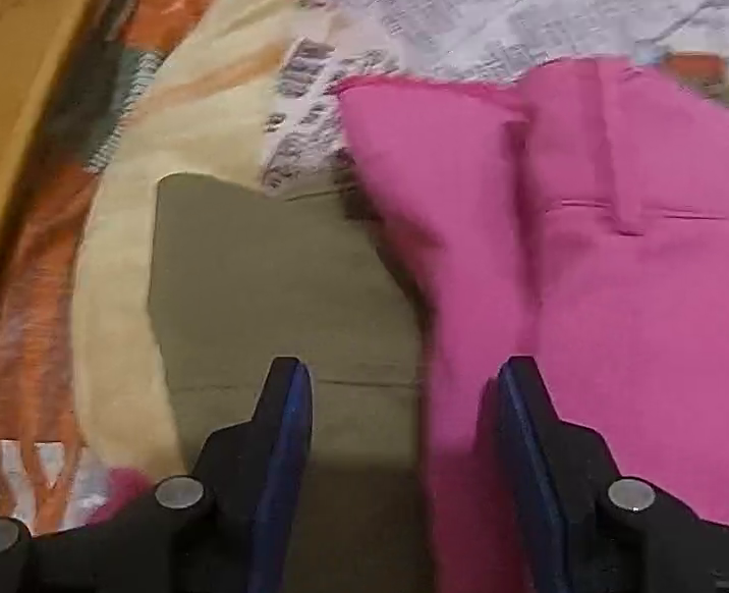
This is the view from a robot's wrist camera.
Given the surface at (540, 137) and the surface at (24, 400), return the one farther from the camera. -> surface at (24, 400)
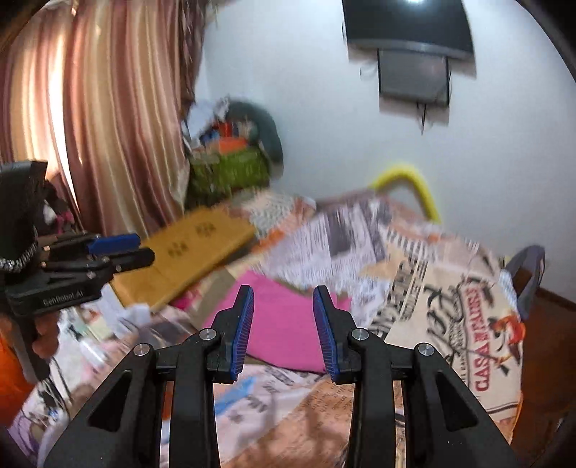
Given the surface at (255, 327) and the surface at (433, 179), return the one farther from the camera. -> surface at (433, 179)
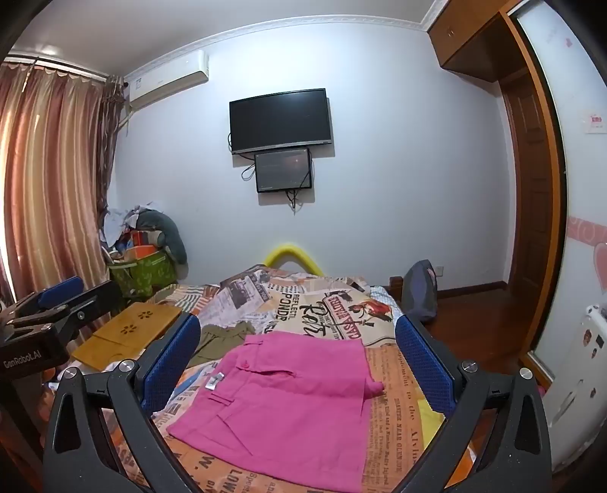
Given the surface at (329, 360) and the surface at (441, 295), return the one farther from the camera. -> surface at (441, 295)
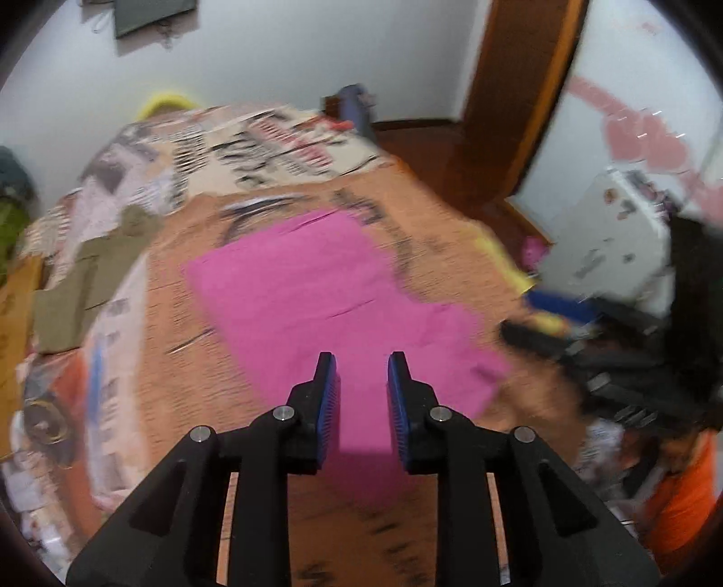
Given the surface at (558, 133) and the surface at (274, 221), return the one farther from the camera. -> surface at (558, 133)
